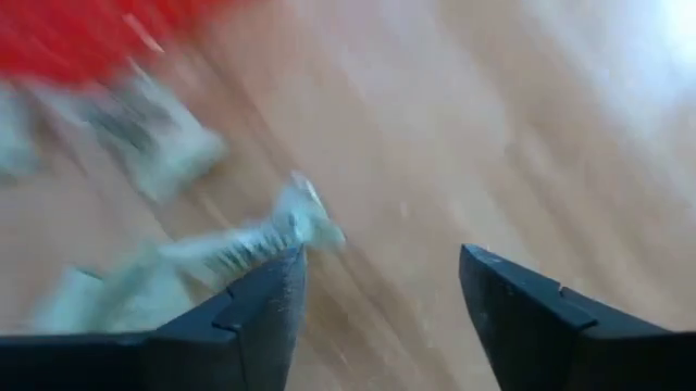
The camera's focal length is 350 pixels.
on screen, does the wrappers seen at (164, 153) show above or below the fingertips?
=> Above.
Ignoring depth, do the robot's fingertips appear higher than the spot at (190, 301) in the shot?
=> Yes.
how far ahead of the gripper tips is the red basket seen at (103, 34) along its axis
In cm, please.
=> 5.3 cm.
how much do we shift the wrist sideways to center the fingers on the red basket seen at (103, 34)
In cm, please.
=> Left: 10.8 cm.
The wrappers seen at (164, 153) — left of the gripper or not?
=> Yes.
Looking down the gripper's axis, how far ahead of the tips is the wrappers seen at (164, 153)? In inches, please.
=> 1.3 in.
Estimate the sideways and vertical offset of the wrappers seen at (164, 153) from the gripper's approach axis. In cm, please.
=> Left: 8.2 cm, up: 2.5 cm.
